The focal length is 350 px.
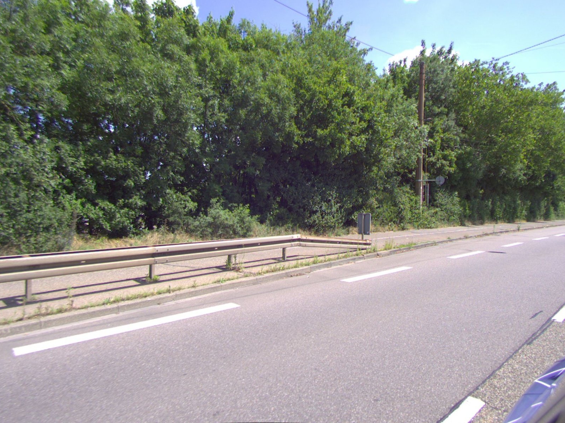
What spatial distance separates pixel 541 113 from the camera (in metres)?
40.4

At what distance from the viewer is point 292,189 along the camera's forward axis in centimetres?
1522

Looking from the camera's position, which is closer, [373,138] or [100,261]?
[100,261]

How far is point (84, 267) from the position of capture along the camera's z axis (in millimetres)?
5231

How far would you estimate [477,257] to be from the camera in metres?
11.6

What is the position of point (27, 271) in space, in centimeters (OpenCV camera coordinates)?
(-350, 80, 465)

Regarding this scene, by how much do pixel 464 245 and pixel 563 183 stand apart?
5106cm

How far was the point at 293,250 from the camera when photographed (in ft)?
36.8

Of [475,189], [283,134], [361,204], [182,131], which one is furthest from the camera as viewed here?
[475,189]

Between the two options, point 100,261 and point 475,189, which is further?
point 475,189

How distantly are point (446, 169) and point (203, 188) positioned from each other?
2012 centimetres

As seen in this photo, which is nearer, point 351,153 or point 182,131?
point 182,131

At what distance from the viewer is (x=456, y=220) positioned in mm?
29661

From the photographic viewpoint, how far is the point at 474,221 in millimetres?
32738

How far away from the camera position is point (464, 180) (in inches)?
1265

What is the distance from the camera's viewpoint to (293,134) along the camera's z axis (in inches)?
540

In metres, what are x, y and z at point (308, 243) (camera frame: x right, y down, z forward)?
(0.70, 0.86, 9.78)

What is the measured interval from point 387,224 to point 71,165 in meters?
17.1

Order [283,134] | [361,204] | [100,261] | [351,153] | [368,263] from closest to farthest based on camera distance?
[100,261] < [368,263] < [283,134] < [351,153] < [361,204]

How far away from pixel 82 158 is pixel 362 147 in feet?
40.8

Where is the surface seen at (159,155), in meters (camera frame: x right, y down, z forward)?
(-4.42, -1.93, 12.38)

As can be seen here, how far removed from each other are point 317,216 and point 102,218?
30.9 feet

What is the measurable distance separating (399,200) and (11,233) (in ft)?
66.2
